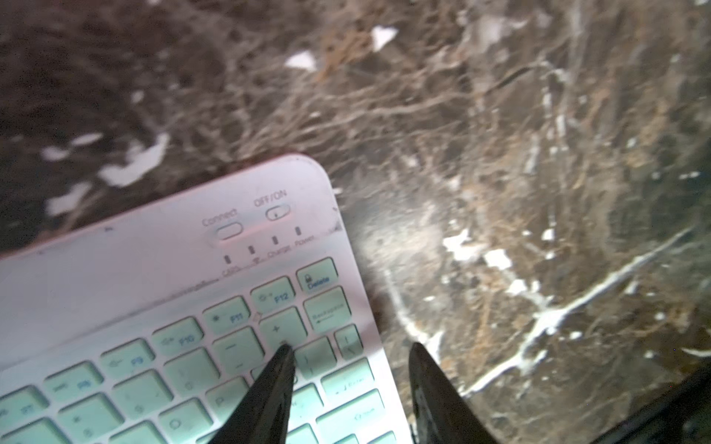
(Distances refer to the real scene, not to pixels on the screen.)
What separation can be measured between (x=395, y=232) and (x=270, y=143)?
0.055m

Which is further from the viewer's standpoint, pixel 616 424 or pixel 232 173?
pixel 616 424

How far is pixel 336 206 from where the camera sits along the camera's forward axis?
8.9cm

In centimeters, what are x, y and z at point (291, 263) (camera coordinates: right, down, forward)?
(-2.1, 1.6, 8.8)

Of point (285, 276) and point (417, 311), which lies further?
point (417, 311)

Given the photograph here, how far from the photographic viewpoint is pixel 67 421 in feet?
0.273

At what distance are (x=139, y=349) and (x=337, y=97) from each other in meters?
0.103

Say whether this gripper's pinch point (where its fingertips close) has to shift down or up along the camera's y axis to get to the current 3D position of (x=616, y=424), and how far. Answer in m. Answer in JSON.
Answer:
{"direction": "down", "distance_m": 0.082}

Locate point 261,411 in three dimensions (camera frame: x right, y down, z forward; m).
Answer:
(-0.023, 0.048, 0.065)

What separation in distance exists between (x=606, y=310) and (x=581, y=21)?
5.51 inches

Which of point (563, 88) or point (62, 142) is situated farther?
point (563, 88)

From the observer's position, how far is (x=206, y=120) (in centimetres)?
7.6

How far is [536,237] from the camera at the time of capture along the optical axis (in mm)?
117

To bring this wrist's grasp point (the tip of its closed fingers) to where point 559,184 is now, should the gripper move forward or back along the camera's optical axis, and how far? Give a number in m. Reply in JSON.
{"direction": "forward", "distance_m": 0.018}

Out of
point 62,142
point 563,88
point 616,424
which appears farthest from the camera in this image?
point 616,424

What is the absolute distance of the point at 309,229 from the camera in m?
0.087

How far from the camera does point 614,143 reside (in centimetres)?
11.5

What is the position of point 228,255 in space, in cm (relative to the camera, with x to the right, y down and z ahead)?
(-4.0, 1.2, 8.3)

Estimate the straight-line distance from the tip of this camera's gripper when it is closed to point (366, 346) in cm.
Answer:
0.9

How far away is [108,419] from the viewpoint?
0.086 m

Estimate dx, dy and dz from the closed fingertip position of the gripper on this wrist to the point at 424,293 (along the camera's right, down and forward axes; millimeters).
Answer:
(32, -19, 14)

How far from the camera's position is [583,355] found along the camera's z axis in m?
0.145

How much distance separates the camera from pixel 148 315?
0.269 ft

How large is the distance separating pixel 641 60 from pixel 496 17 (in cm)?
7.6

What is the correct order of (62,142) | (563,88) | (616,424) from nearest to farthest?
(62,142) < (563,88) < (616,424)

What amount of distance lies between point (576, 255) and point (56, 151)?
207mm

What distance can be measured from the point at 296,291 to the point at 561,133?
0.413ft
